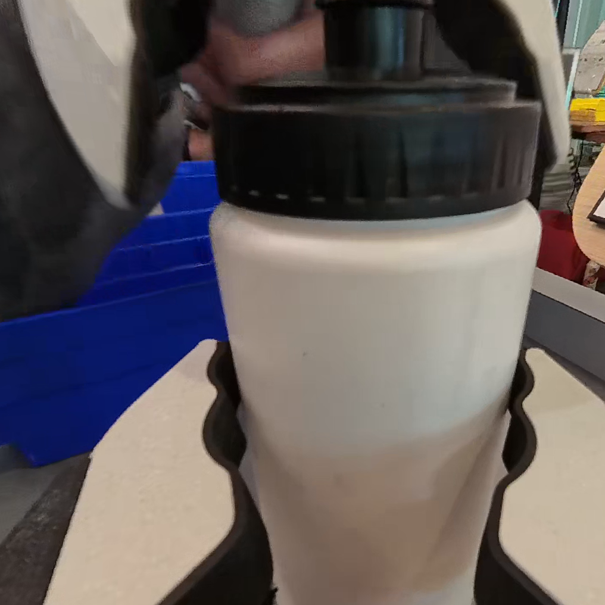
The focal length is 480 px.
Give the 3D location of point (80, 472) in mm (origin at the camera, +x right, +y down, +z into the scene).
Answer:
(-38, 30, 86)

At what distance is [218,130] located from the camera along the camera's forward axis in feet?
0.305

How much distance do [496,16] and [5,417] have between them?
0.308 metres

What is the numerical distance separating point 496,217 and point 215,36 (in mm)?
127

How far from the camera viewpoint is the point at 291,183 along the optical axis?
0.272ft

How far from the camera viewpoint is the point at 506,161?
3.22 inches

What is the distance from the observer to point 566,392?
9.6 centimetres

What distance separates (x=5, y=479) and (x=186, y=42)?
286 mm

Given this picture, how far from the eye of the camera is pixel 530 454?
0.081 meters

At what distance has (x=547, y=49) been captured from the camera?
0.357ft

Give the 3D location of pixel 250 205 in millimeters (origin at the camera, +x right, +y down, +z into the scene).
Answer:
(-8, -16, 89)

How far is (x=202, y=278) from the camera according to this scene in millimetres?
529

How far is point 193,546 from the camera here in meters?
0.068

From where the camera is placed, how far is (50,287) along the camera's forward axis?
288mm

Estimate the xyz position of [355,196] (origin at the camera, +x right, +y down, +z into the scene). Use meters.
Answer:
(0.009, -0.016, 0.079)
